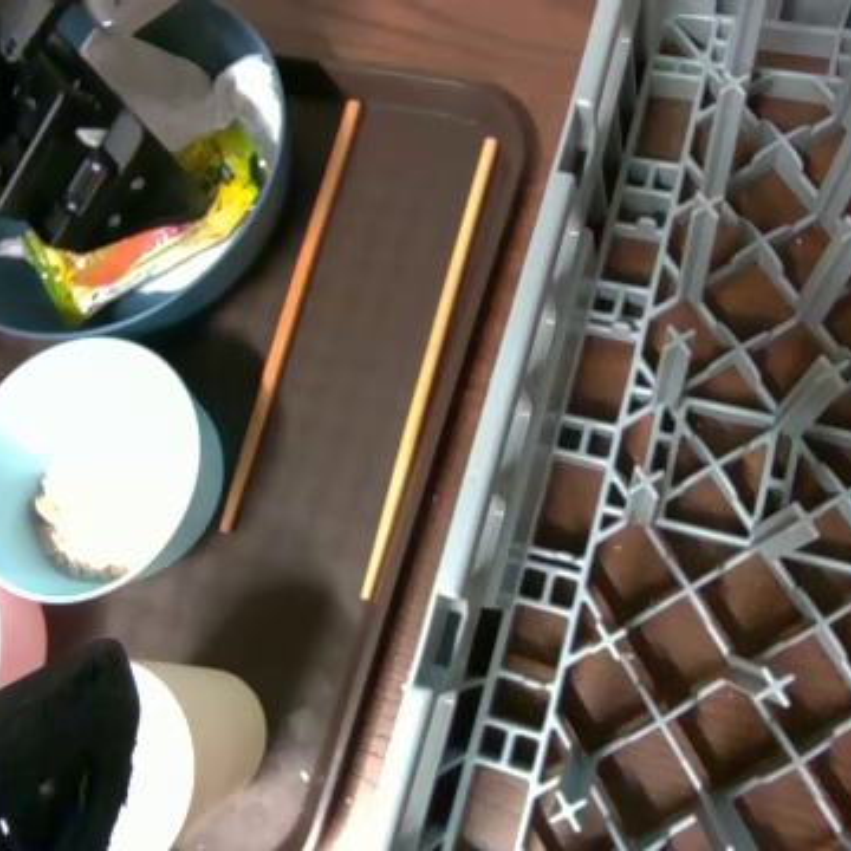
Nudging the light blue bowl near (95, 405) so it sits nearer the image's vertical centre line means moving it which way, right or left?
1. right
2. left
Answer:
1
Scanning this image right to left, as in Arabic, would you reach the light blue bowl near (95, 405) before or after the centre?
1. before
2. after
Answer:
2
